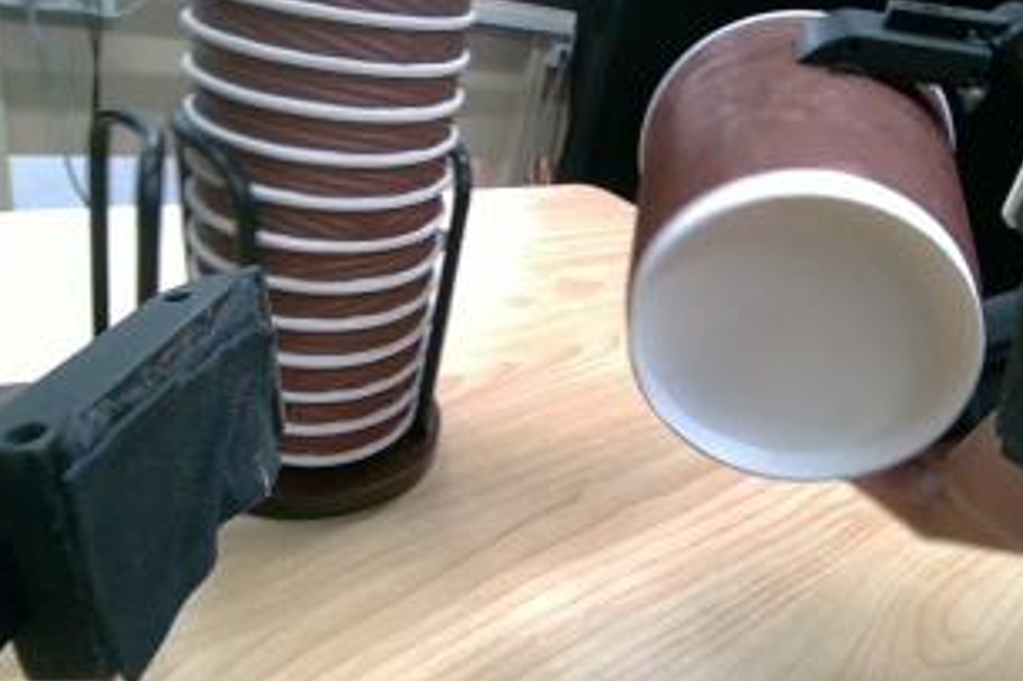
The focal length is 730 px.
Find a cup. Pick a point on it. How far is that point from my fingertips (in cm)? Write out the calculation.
Where the fingertips would meet: at (624, 329), depth ≈ 11.4 cm
Cup: at (806, 306), depth ≈ 13.9 cm
Ahead = object depth − fingertip depth = 13.9 − 11.4 = 2.5 cm
Right of the fingertips ≈ 3.7 cm
Down from the fingertips ≈ -0.3 cm
Total distance = √(ahead² + right² + down²) = √(2.5² + 3.7² + (-0.3)²) = 4.5 cm
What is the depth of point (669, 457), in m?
0.344
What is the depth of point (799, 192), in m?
0.127
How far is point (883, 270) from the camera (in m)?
0.132
